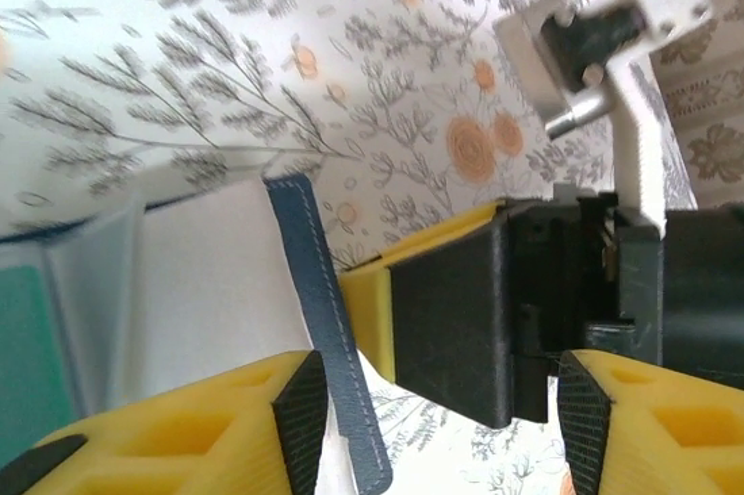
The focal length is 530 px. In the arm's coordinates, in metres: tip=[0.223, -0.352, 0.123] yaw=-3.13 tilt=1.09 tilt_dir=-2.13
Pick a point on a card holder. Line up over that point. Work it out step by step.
Card holder: at (319, 317)
Going straight down, the gripper lands at: (195, 387)
Error right in the image ≈ 0.019 m
Error up in the image ≈ 0.020 m
Image right, in the arm's axes = (cos(yaw), sin(yaw)) = (cos(-3.13), sin(-3.13)) = (-1.000, -0.012)
Image up, in the arm's axes = (-sin(yaw), cos(yaw)) = (0.012, -1.000)
Move = error right * image right + error up * image up = 0.019 * (-1.000, -0.012) + 0.020 * (0.012, -1.000) = (-0.019, -0.020) m
Goal = tip + move = (0.223, -0.352) + (-0.019, -0.020) = (0.204, -0.372) m
Distance to move = sqrt((-0.019)^2 + (-0.020)^2) = 0.028 m
Already lined up (within 0.02 m)? 0.028 >= 0.02, so no
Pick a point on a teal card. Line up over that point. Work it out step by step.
Teal card: at (22, 360)
Going straight down, the gripper lands at: (195, 387)
Error right in the image ≈ -0.047 m
Error up in the image ≈ 0.006 m
Image right, in the arm's axes = (cos(yaw), sin(yaw)) = (cos(-3.13), sin(-3.13)) = (-1.000, -0.012)
Image up, in the arm's axes = (-sin(yaw), cos(yaw)) = (0.012, -1.000)
Move = error right * image right + error up * image up = -0.047 * (-1.000, -0.012) + 0.006 * (0.012, -1.000) = (0.047, -0.005) m
Goal = tip + move = (0.223, -0.352) + (0.047, -0.005) = (0.270, -0.357) m
Distance to move = sqrt(0.047^2 + (-0.005)^2) = 0.047 m
Already lined up (within 0.02 m)? 0.047 >= 0.02, so no
